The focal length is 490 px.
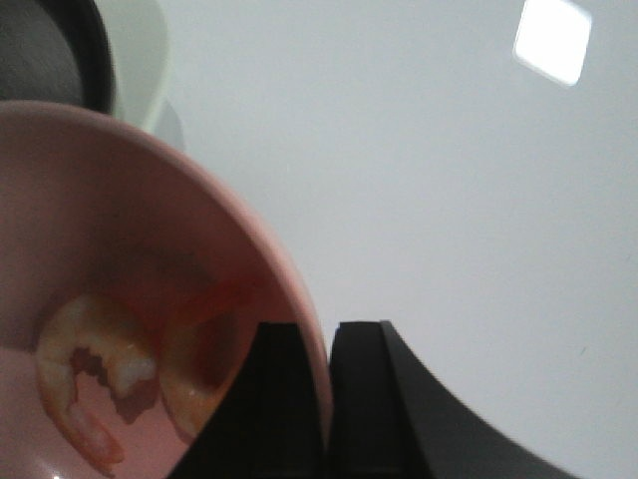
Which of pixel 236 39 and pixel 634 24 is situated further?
pixel 634 24

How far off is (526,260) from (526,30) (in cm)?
20.3

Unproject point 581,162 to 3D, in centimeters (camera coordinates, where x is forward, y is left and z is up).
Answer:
(42.2, -22.7, 5.6)

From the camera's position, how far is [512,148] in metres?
0.402

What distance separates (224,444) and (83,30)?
0.232 m

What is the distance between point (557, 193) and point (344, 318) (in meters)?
0.215

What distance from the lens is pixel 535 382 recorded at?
0.365 metres

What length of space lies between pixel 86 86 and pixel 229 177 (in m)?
0.106

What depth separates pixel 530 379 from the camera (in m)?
0.364

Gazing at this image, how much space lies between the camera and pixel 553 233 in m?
0.398

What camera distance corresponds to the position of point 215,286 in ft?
0.506

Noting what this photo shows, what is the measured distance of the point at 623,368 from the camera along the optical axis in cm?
39.1

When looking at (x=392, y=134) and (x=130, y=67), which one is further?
(x=392, y=134)

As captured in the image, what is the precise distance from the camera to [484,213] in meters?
0.381

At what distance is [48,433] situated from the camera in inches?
6.29

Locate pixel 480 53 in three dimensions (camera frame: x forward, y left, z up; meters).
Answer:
(0.411, -0.137, 0.145)

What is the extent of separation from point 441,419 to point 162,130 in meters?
0.284

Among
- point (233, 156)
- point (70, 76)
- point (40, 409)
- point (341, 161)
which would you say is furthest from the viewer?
point (341, 161)

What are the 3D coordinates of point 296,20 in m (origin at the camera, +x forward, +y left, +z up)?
(0.362, 0.014, 0.152)

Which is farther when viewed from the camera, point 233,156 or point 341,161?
point 341,161

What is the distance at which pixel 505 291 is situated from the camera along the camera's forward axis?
1.221 ft

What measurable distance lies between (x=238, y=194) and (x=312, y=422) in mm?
253

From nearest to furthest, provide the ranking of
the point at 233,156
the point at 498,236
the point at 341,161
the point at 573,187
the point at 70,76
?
the point at 70,76 → the point at 233,156 → the point at 341,161 → the point at 498,236 → the point at 573,187
